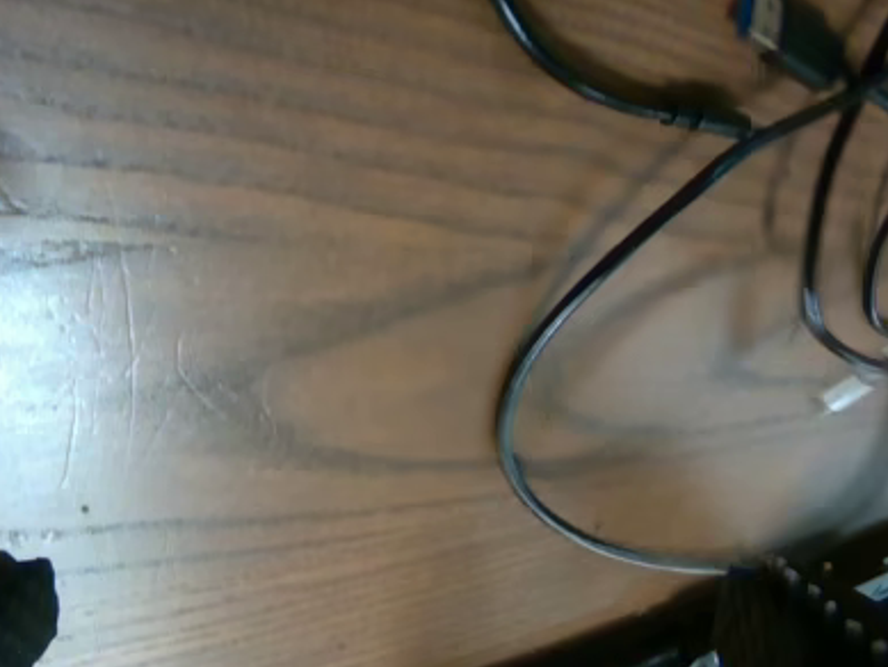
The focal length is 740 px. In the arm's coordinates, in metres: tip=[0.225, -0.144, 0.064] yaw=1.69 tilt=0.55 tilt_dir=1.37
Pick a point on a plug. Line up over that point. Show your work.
Plug: pixel (784, 26)
Where the gripper would land: (195, 305)
Offset right in the image: about 0.158 m
Offset up in the image: about 0.039 m
Image right, in the arm's axes = (cos(yaw), sin(yaw)) = (cos(1.69), sin(1.69)) = (-0.119, 0.993)
Image up, in the arm's axes = (-sin(yaw), cos(yaw)) = (-0.993, -0.119)
Move = offset right * image right + offset up * image up = 0.158 * (-0.119, 0.993) + 0.039 * (-0.993, -0.119) = (-0.058, 0.152) m
New position = tip + move = (0.225, -0.144) + (-0.058, 0.152) = (0.167, 0.008) m
Distance to move = sqrt((-0.058)^2 + 0.152^2) = 0.163 m
Already lined up (within 0.02 m)? 0.163 >= 0.02, so no
